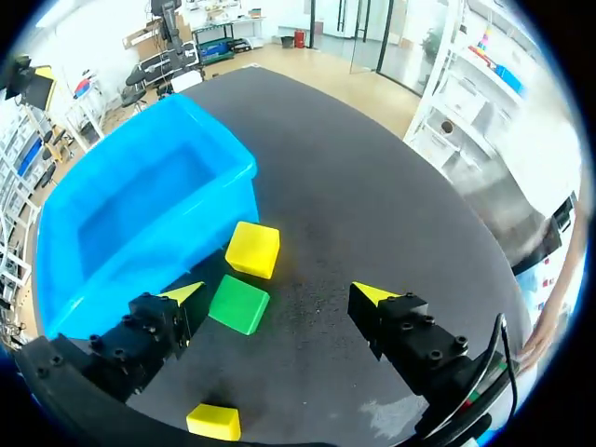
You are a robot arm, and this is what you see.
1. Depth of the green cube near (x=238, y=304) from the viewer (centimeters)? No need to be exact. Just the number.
11
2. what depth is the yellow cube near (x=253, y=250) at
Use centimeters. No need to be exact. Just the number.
12
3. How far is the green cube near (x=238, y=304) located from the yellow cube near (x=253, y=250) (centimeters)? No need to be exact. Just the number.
4
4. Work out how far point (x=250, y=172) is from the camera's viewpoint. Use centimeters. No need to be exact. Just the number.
10
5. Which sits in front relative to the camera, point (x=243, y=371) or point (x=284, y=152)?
point (x=243, y=371)
